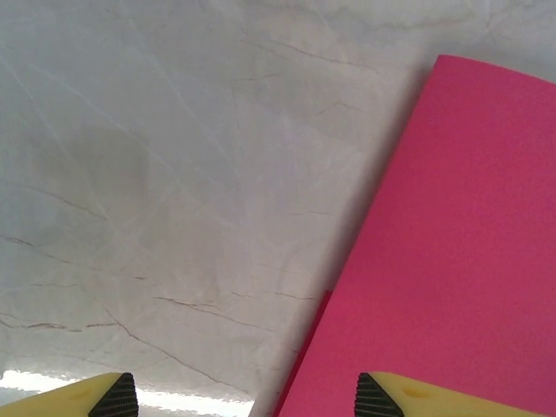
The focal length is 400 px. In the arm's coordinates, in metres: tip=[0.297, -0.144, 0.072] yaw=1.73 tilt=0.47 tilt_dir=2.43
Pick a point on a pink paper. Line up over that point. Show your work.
Pink paper: at (450, 297)
Going straight down, the gripper lands at: (189, 318)
Offset right in the image: about 0.109 m
Offset up in the image: about 0.000 m
Image right, in the arm's axes = (cos(yaw), sin(yaw)) = (cos(1.73), sin(1.73)) = (-0.159, 0.987)
Image up, in the arm's axes = (-sin(yaw), cos(yaw)) = (-0.987, -0.159)
Move = offset right * image right + offset up * image up = 0.109 * (-0.159, 0.987) + 0.000 * (-0.987, -0.159) = (-0.017, 0.108) m
Goal = tip + move = (0.297, -0.144) + (-0.017, 0.108) = (0.280, -0.036) m
Distance to move = sqrt((-0.017)^2 + 0.108^2) = 0.109 m
Already lined up (within 0.02 m)? 0.109 >= 0.02, so no
